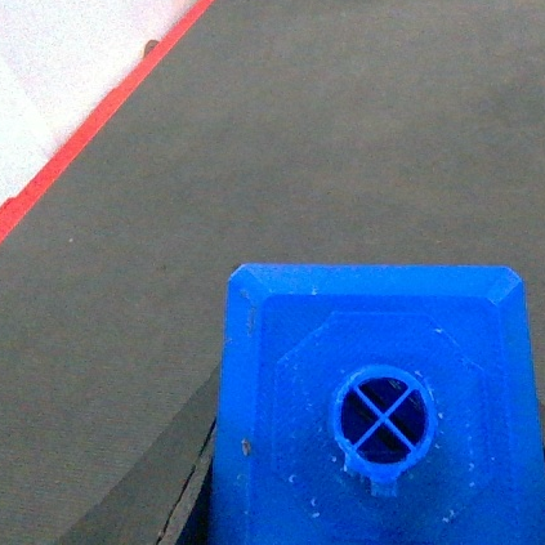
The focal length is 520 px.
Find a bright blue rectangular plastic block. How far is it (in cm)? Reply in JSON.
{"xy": [380, 416], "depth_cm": 6.7}
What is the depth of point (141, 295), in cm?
45.5
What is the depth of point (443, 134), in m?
0.545
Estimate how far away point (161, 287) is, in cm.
45.7
